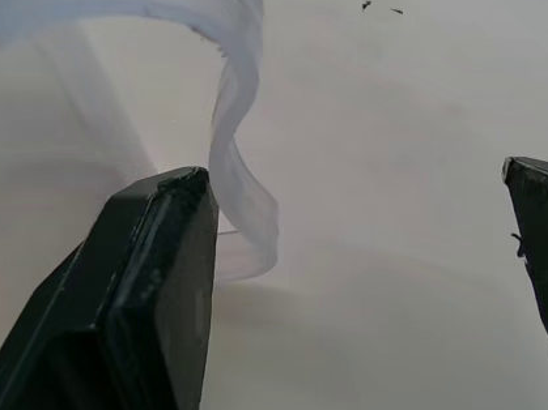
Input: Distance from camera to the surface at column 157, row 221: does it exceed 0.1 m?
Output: no
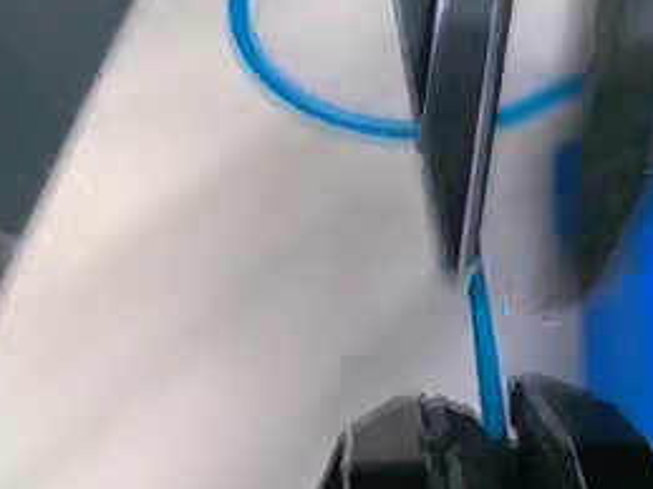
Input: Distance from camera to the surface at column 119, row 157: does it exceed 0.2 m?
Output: yes
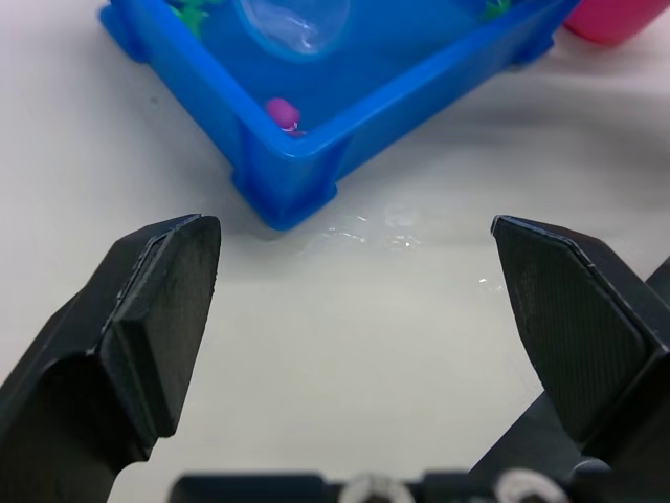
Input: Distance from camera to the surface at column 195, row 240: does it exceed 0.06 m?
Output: yes
